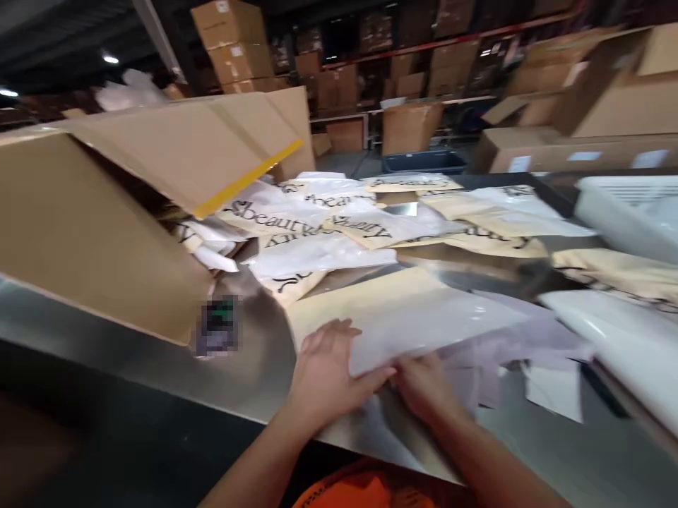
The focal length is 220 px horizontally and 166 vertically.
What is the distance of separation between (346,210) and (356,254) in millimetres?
337

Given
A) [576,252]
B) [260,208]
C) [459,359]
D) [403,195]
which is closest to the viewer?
[459,359]

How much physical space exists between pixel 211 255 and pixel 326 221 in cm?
41.8

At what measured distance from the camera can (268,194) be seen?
75.6 centimetres

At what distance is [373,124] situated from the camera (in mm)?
3621

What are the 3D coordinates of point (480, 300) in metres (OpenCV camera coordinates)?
(0.267, 0.118, 0.476)

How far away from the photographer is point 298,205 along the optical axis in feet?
2.62

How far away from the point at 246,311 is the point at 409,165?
152.8cm

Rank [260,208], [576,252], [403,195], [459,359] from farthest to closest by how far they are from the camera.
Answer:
1. [403,195]
2. [260,208]
3. [576,252]
4. [459,359]

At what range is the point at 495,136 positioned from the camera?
1.71 meters

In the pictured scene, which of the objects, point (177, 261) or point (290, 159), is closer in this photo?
point (177, 261)

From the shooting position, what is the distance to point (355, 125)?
3598 mm

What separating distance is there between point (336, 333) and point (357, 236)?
37.0 centimetres

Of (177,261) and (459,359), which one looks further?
(177,261)

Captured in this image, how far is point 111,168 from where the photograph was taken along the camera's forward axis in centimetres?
30.9

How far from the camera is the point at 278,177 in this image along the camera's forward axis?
939mm

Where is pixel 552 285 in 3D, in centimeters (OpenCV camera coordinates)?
(46.5, 9.0, 57.0)

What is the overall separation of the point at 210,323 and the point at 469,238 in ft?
2.17

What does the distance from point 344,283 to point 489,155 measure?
177.2 cm

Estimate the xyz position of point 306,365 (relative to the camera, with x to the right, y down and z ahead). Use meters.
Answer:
(-0.041, 0.180, 0.272)

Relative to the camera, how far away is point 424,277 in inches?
22.66

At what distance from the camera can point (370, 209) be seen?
82.7 cm
